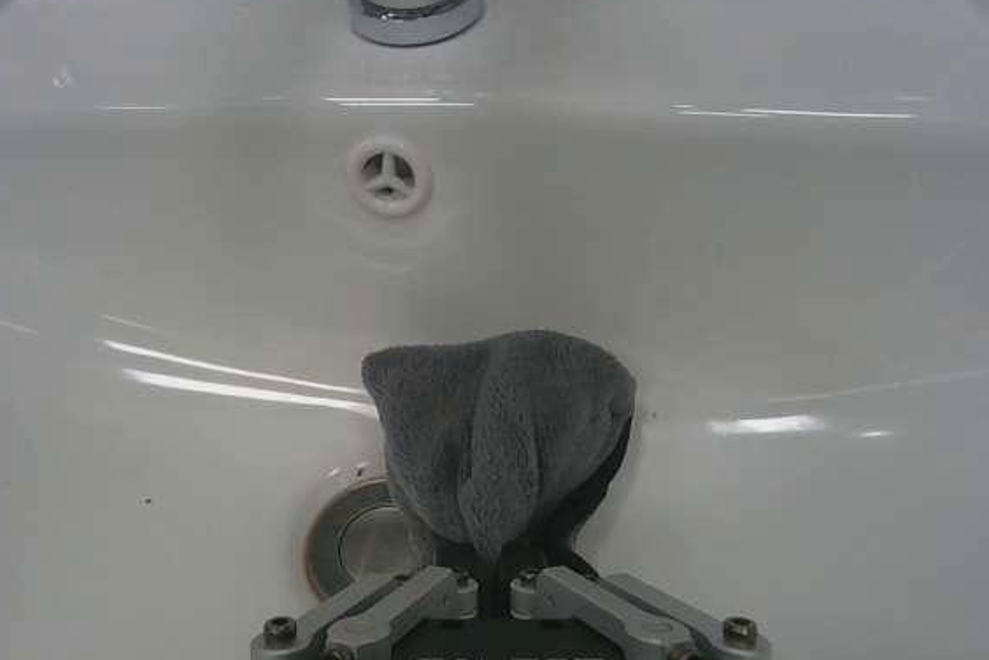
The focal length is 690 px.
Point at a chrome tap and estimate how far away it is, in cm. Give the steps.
Position in the image: (395, 9)
Endpoints: (351, 10), (483, 10)
Apparent span = 483 − 351 = 132 px
True span ≈ 4.6 cm
Distance from the camera = focal length × true span / apparent span = 690 × 4.6 / 132 = 24.0 cm
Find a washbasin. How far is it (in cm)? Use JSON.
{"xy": [746, 181], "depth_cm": 21.3}
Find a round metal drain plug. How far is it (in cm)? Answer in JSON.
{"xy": [360, 536], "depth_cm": 26.6}
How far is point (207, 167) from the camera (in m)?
0.245
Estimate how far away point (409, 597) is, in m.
0.139
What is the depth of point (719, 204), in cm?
22.0
